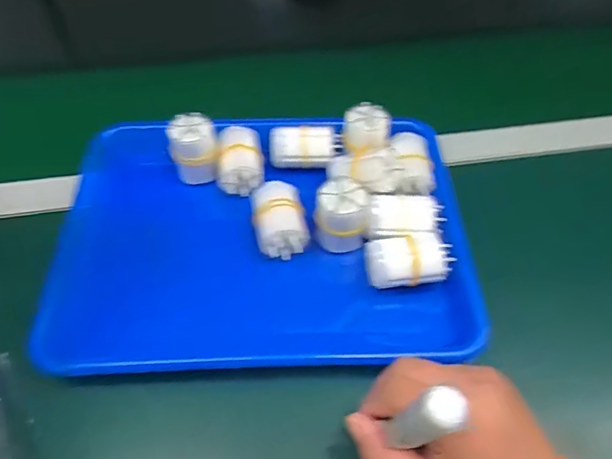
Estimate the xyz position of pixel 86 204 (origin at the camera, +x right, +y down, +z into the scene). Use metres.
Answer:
(-0.189, -0.021, 0.417)

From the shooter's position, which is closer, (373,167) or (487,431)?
(487,431)

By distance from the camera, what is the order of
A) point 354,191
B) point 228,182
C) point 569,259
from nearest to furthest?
point 354,191 → point 228,182 → point 569,259

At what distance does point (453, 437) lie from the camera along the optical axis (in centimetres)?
25.3

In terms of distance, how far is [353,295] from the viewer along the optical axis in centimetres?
43.6

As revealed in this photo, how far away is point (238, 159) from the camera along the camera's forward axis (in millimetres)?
444

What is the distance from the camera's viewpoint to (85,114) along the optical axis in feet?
3.06

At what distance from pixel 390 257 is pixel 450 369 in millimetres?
114

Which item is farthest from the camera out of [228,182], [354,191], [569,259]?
[569,259]

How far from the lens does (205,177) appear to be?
451mm

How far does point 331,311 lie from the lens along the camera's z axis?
1.428 feet

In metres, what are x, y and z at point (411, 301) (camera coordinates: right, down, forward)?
(0.089, 0.061, 0.409)

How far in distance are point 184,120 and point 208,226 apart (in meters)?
0.10

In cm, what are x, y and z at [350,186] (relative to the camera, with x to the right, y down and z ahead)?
(3.6, -3.5, 38.9)

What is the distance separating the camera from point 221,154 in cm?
44.7

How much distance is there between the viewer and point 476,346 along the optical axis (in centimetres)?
34.4

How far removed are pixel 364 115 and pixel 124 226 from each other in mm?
236

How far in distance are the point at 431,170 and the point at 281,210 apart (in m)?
0.14

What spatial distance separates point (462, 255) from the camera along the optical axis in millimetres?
391

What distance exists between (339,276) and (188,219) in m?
0.15

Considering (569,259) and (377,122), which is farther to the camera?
(569,259)

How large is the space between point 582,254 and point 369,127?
0.43m
